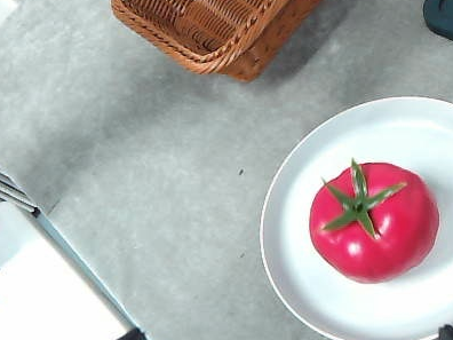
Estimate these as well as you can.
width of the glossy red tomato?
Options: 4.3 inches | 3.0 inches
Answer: 3.0 inches
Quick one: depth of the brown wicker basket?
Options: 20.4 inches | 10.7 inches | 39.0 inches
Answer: 20.4 inches
